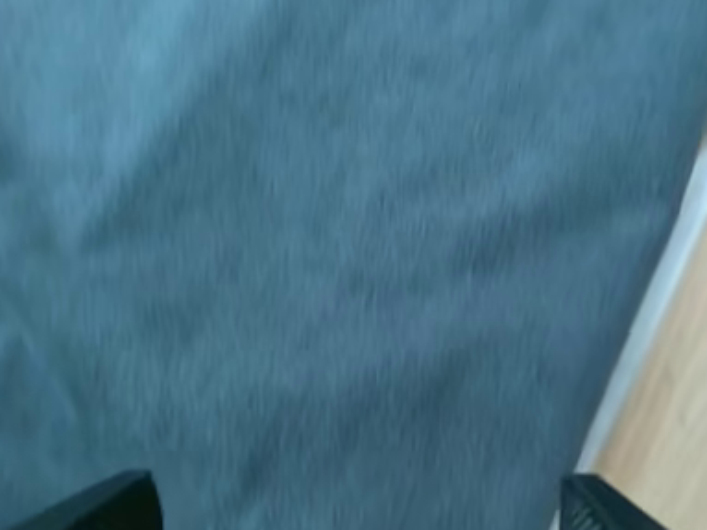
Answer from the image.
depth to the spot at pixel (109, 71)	28.7 cm
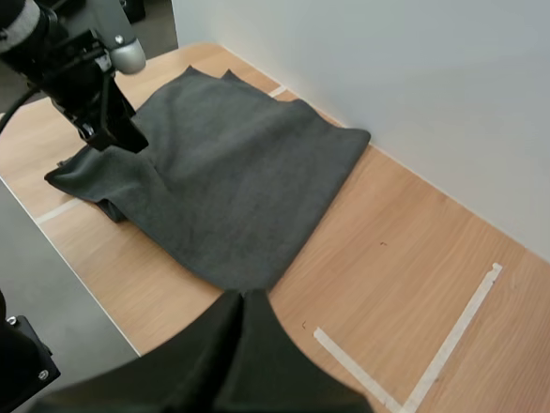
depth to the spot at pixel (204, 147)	54.3 cm
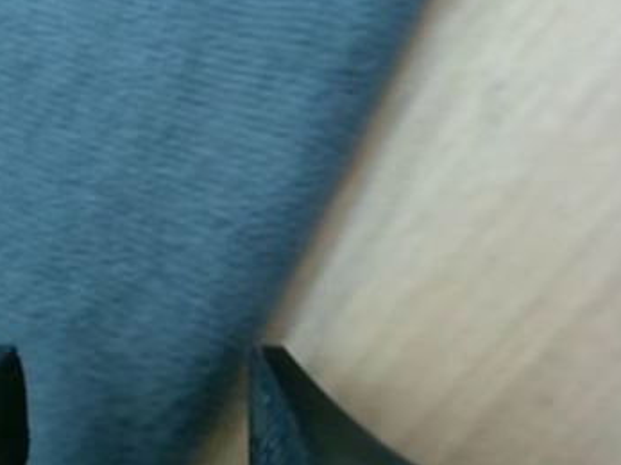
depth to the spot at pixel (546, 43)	12.7 cm
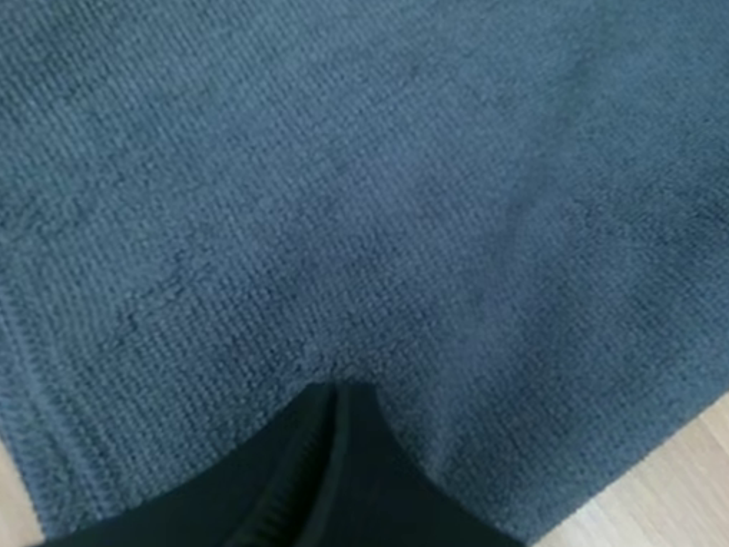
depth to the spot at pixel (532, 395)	12.9 cm
